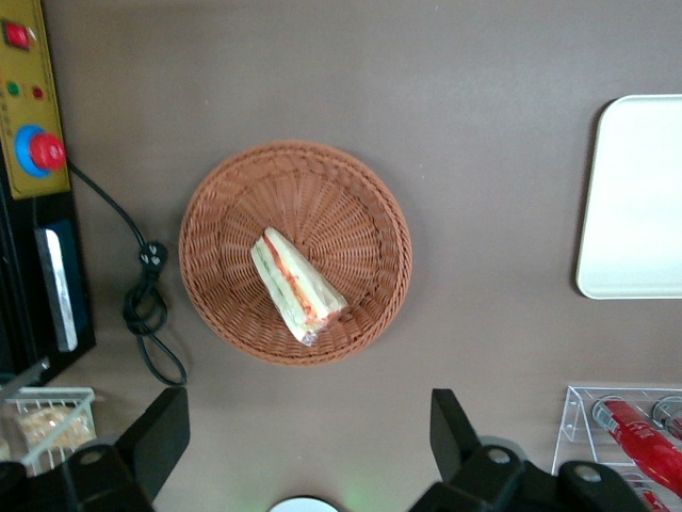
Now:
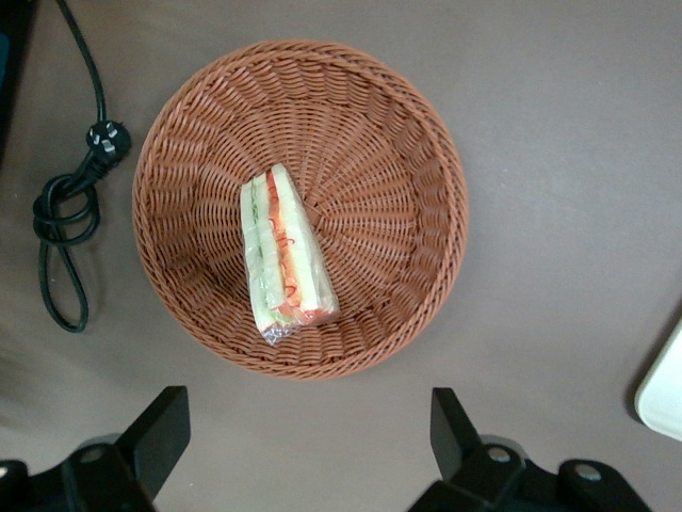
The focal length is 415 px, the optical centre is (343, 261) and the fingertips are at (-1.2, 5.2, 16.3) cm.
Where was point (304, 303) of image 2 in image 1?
[319, 314]
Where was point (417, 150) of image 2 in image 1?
[353, 182]
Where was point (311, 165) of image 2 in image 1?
[289, 219]
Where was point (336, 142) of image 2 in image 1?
[299, 197]
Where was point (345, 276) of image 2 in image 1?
[342, 280]
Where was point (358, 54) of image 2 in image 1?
[290, 144]
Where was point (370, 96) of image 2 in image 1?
[308, 161]
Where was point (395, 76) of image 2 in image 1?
[318, 147]
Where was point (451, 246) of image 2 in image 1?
[399, 237]
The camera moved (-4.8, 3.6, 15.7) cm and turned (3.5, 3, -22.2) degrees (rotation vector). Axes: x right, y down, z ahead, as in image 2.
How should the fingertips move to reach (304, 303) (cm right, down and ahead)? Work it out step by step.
Match in image 1: (319, 314)
Lens distortion: small
Corrected for the turn = (319, 314) rotated by (-3.5, -3, 22.2) degrees = (274, 322)
Disparity in x = 274 - 304 = -30 px
Pixels from centre = 274 - 343 = -69 px
Depth = (focal length · move right - pixels from centre · move ahead) / disparity = (415 · (-4.8) - (-69) · 15.7) / (-30) = (-1992 - (-1083.3)) / (-30) = -908.7 / (-30) = 30.3 cm
Right of the camera = (x - centre x) · depth / focal length = (304 - 343) · 30.3 / 415 = -2.8 cm
Down from the camera = (y - centre y) · depth / focal length = (303 - 261) · 30.3 / 415 = 3.1 cm
From the fingertips = (right, down, depth) - fingertips = (-2.8, 3.1, 30.3) - (-1.2, 5.2, 16.3) = (-1.6, -2.1, 14.0) cm
Between the fingers? no
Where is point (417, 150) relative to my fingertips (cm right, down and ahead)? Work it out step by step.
Match in image 1: (353, 182)
Lens distortion: small
Corrected for the turn = (353, 182) rotated by (-3.5, -3, 22.2) degrees = (356, 213)
Disparity in y = 213 - 150 = 63 px
Pixels from centre = 213 - 261 = -48 px
Depth = (focal length · move down - pixels from centre · move ahead) / disparity = (415 · 3.6 - (-48) · 15.7) / 63 = (1494 - (-753.6)) / 63 = 2247.6 / 63 = 35.7 cm
Right of the camera = (x - centre x) · depth / focal length = (417 - 343) · 35.7 / 415 = 6.4 cm
Down from the camera = (y - centre y) · depth / focal length = (150 - 261) · 35.7 / 415 = -9.5 cm
From the fingertips = (right, down, depth) - fingertips = (6.4, -9.5, 35.7) - (-1.2, 5.2, 16.3) = (7.6, -14.7, 19.4) cm
Between the fingers? no
